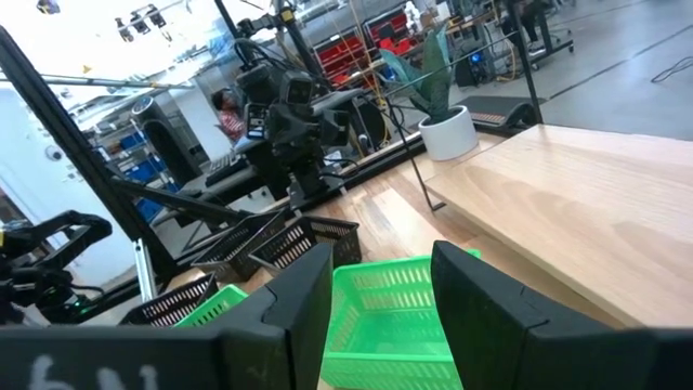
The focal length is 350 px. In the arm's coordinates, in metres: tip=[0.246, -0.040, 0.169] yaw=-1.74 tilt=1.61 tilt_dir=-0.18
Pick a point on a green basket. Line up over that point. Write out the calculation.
Green basket: pixel (390, 314)
Spot straight below the gripper: below the image
Offset right in the image ~ -0.045 m
Offset up in the image ~ 0.202 m
Image right, in the arm's axes = (cos(yaw), sin(yaw)) = (cos(-1.74), sin(-1.74)) = (-0.168, -0.986)
Image up, in the arm's axes = (-sin(yaw), cos(yaw)) = (0.986, -0.168)
Move = offset right * image right + offset up * image up = -0.045 * (-0.168, -0.986) + 0.202 * (0.986, -0.168) = (0.207, 0.010) m
New position = tip + move = (0.246, -0.040) + (0.207, 0.010) = (0.453, -0.030) m
Length of the move = sqrt(0.207**2 + 0.010**2) = 0.207 m
Already lined up (within 0.02 m)? 0.207 >= 0.02, so no
